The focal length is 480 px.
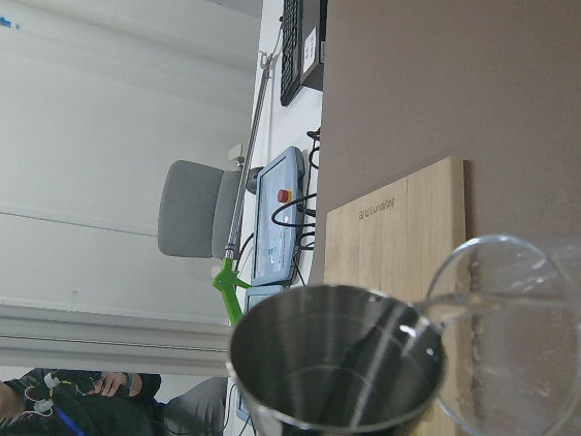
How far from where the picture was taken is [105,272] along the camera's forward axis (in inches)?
94.52

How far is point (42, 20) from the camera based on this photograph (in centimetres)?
232.8

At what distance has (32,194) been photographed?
91.91 inches

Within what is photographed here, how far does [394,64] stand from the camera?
1.944 ft

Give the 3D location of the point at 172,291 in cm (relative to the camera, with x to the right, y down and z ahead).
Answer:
(-61.7, 38.8, 251.1)

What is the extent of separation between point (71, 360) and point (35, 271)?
2.005 m

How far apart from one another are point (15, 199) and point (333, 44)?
208.0 centimetres

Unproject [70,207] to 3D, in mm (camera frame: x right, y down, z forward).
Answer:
(-1099, -54, 2393)

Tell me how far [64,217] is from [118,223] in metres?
0.254

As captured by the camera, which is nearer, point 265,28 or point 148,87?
point 265,28

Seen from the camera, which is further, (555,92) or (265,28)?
(265,28)

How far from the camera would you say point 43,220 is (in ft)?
7.657

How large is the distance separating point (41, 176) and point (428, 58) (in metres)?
2.298

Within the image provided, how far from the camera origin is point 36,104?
2.401m

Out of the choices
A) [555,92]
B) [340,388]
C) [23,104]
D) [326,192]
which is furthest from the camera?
[23,104]

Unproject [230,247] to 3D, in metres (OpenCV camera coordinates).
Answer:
(-0.148, 0.073, 1.182)

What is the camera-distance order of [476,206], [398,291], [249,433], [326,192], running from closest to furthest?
[476,206] < [398,291] < [326,192] < [249,433]

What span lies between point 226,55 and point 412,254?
7.451 feet

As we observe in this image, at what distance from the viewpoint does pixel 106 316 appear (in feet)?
1.817

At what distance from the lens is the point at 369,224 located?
55.3 cm

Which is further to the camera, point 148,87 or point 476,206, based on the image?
point 148,87

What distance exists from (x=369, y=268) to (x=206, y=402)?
1024 millimetres

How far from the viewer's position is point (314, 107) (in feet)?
3.485
